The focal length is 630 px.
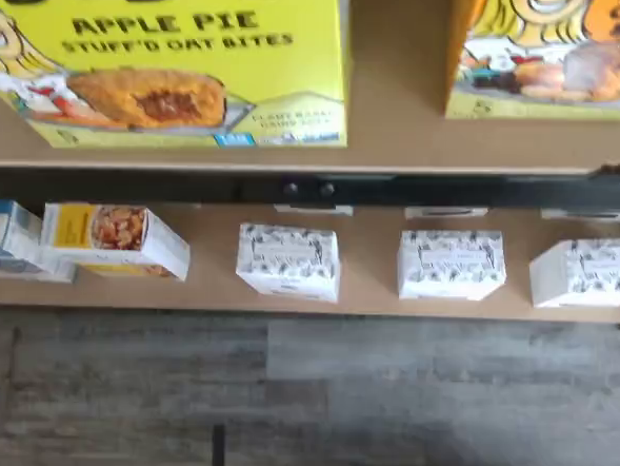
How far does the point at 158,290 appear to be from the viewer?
0.998 m

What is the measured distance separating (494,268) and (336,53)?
0.575 meters

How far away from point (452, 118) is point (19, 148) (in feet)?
0.747

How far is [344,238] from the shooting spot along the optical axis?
0.986 metres

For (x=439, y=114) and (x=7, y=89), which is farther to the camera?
(x=439, y=114)

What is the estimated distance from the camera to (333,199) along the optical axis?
1.195 feet

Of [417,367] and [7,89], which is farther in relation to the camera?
[417,367]

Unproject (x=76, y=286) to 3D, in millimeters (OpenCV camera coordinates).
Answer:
(-368, 84, 1011)

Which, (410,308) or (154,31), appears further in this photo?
(410,308)

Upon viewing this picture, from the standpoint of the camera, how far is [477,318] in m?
1.004

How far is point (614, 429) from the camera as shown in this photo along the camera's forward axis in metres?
0.944

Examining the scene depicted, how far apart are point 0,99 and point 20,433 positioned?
844mm

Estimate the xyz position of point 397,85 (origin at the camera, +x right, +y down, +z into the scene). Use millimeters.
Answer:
(46, -76, 331)

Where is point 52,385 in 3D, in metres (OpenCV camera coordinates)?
(-0.421, 0.248, 1.049)

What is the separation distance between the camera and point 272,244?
2.644 ft

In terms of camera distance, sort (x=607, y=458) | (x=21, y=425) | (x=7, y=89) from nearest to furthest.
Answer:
(x=7, y=89) → (x=607, y=458) → (x=21, y=425)

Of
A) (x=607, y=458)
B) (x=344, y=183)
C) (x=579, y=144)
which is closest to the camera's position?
(x=579, y=144)

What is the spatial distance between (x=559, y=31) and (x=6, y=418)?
106.2 centimetres

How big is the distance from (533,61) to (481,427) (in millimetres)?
810

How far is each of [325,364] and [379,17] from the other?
74.6cm

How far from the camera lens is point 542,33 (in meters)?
0.245

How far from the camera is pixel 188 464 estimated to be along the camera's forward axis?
997 millimetres

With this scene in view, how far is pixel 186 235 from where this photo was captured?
1.015 m
